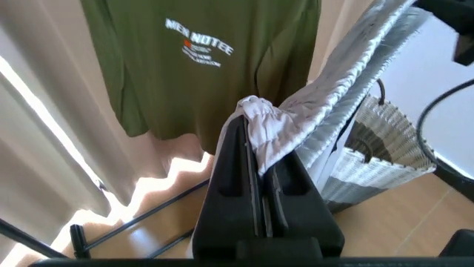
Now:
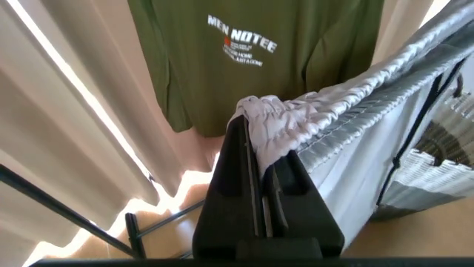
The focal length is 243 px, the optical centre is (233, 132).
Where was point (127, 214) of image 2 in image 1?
[72, 226]
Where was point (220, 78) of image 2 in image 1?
[177, 82]
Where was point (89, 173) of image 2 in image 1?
[28, 183]
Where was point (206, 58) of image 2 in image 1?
[163, 62]
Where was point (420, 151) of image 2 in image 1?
[353, 150]
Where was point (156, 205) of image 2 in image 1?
[107, 216]
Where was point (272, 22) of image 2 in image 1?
[228, 32]
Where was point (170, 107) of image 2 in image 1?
[125, 110]
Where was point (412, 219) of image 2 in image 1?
[349, 212]
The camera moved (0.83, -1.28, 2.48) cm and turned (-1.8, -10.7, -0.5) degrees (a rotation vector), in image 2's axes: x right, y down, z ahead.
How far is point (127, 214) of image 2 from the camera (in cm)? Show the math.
Match in image 1: (72, 226)
Lens distortion: small
With the camera's turn undone = (72, 226) rotated by (1.8, 10.7, 0.5) degrees = (131, 208)
Parallax in y = 208 - 214 = -6 px, too small to triangulate
Estimated depth ~ 102.0 cm
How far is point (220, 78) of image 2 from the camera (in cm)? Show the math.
Match in image 1: (177, 82)
Lens distortion: small
With the camera's turn undone = (177, 82) rotated by (1.8, 10.7, 0.5) degrees = (224, 75)
Parallax in x = 224 - 220 = 4 px, too small to triangulate
Estimated depth ~ 55.0 cm
